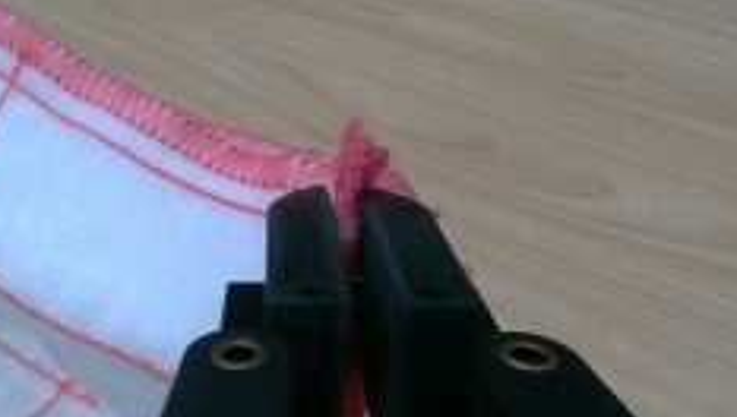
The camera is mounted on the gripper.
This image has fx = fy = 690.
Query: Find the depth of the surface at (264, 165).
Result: About 4.4 in.
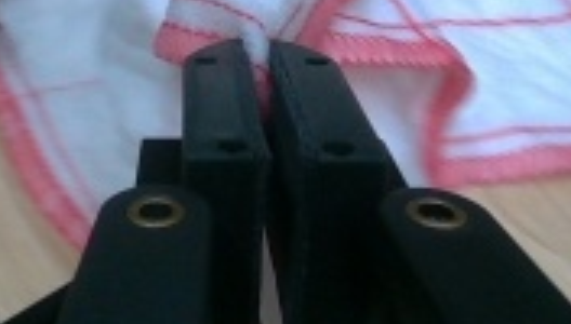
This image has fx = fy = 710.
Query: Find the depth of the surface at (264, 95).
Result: About 4.4 in.
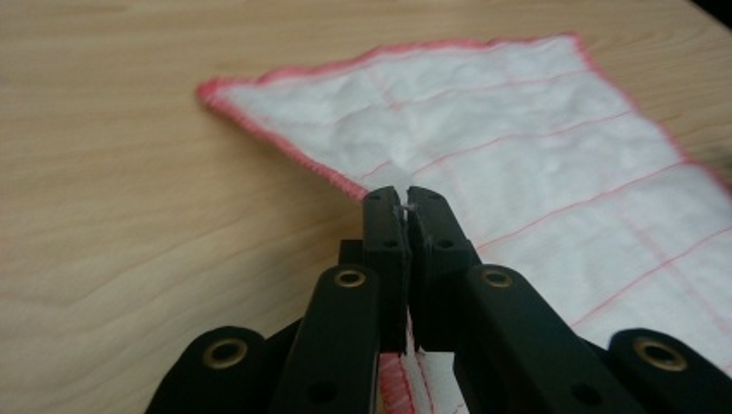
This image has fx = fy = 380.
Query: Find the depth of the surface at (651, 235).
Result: About 7.6 in.
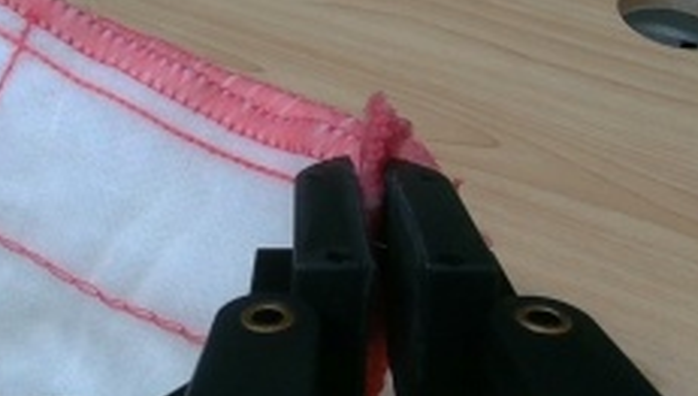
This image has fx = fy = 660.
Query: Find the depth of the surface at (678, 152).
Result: About 9.0 in.
